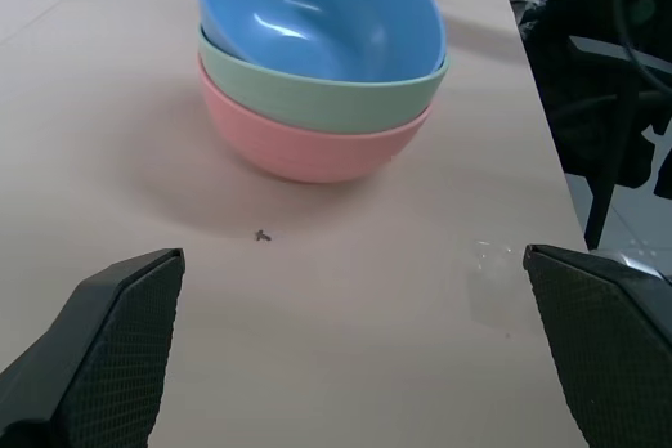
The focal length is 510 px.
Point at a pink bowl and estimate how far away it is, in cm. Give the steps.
Position in the image: (309, 149)
Opposite edges: (208, 109), (400, 151)
Size in pixels = sqrt((400 - 208)**2 + (151 - 109)**2) = 197 px
Real size ~ 10.0 cm
Distance = focal length * real size / size in pixels = 510 * 10.0 / 197 = 25.9 cm
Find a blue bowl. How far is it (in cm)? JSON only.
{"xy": [312, 3], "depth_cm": 32.8}
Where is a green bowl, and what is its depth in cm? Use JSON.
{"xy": [322, 95], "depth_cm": 22.0}
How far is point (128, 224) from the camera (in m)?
0.257
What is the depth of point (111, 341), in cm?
6.8
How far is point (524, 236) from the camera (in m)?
0.301
